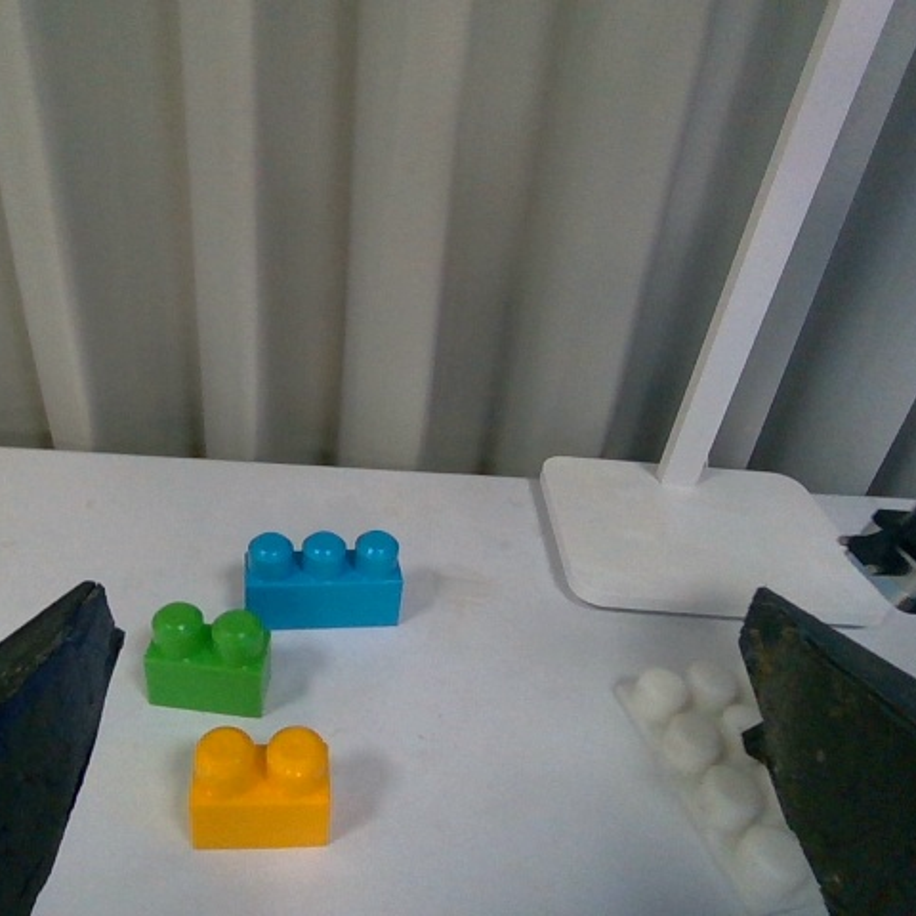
When a scanner sweeps this picture from top to bottom, does it reach the blue block located at (317, 586) later than the small orange-yellow two-stud plastic brick located at (262, 796)?
no

Seen from the camera, would moving leftward make the gripper's sideways miss of the small orange-yellow two-stud plastic brick located at (262, 796) worse?
no

